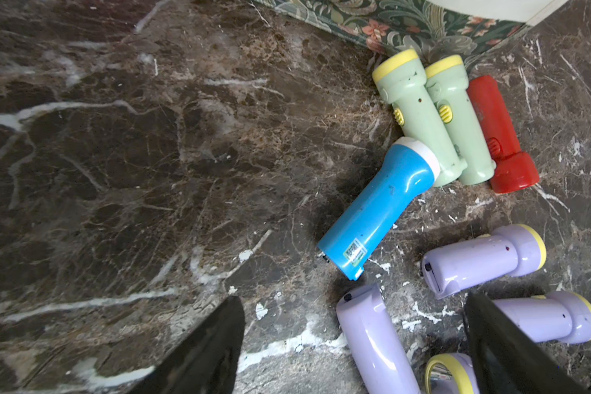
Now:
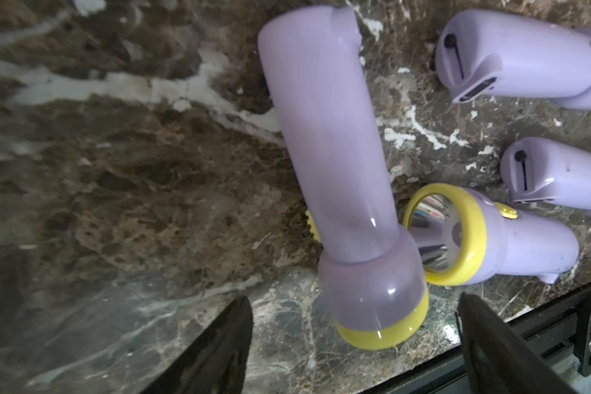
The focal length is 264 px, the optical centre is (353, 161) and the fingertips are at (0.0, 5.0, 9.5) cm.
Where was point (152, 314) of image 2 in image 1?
out of view
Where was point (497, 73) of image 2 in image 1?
[456, 289]
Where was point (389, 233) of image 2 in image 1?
out of view
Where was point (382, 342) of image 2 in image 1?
out of view
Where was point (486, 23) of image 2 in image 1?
[444, 264]
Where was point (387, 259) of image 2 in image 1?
out of view
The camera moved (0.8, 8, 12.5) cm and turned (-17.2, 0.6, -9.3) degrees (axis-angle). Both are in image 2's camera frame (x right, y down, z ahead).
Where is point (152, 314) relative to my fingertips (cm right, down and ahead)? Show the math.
In image 1: out of view, so can't triangulate
Depth: about 10.7 cm
Right of the camera: about -8.2 cm
Down from the camera: about 5.8 cm
Offset = (right, down, depth) - fingertips = (-8.2, 5.8, 10.7) - (0.0, 5.0, 9.5) = (-8.2, 0.8, 1.2) cm
Between the fingers? no
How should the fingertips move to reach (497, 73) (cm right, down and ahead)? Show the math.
In image 1: (456, 289)
Lens distortion: small, but non-square pixels can throw off triangulation
Depth: about 11.8 cm
Right of the camera: about 6.4 cm
Down from the camera: about -3.7 cm
Offset = (right, down, depth) - fingertips = (6.4, -3.7, 11.8) - (0.0, 5.0, 9.5) = (6.4, -8.7, 2.3) cm
Between the fingers? no
